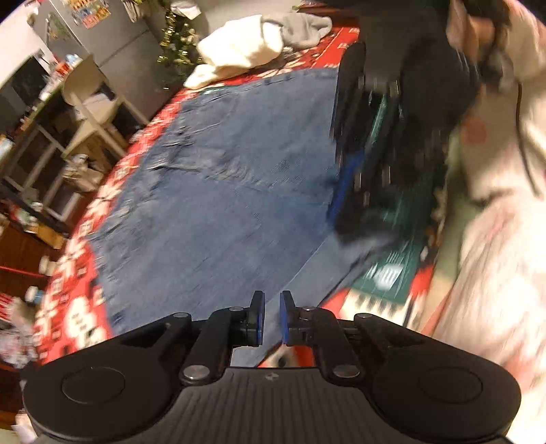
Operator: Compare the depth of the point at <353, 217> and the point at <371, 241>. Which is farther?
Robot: The point at <371, 241>.
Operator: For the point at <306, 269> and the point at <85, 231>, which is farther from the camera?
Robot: The point at <85, 231>.
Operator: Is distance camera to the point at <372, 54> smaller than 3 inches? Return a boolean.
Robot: False
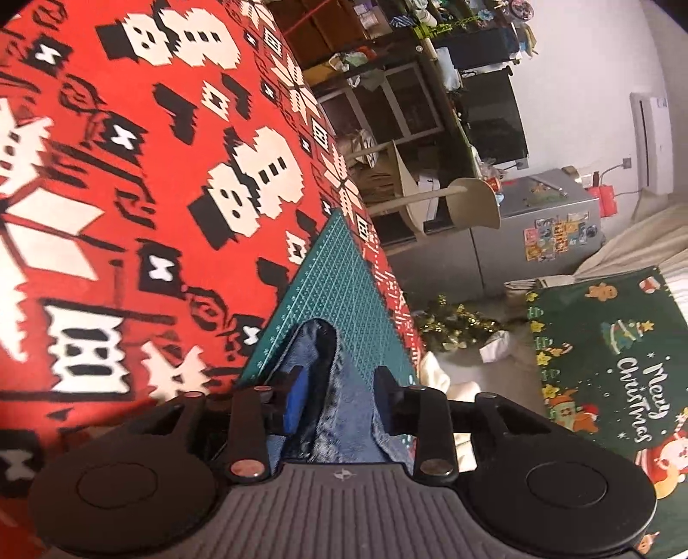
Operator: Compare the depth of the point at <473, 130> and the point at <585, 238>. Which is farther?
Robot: The point at <473, 130>.
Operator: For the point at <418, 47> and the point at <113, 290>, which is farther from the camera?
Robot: The point at <418, 47>.
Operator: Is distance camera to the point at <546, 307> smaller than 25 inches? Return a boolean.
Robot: False
